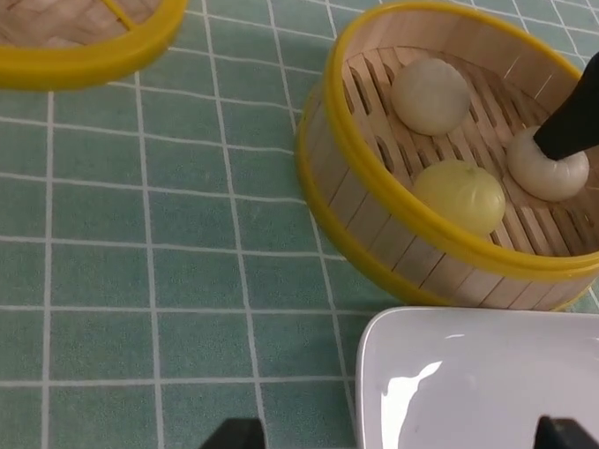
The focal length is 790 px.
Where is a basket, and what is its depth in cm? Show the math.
Position in the image: (528, 267)
Edge pixels: (332, 53), (594, 278)
Apparent size = √((594 − 332)² + (278 − 53)²) = 345 px
True size ≈ 20.3 cm
Depth = focal length × true size ÷ apparent size = 790 × 20.3 ÷ 345 = 46.5 cm
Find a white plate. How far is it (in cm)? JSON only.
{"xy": [469, 371], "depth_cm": 44.9}
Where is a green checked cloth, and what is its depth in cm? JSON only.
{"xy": [81, 292], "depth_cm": 39.2}
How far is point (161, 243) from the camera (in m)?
0.428
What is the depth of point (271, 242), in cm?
45.6
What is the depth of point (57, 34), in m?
0.458
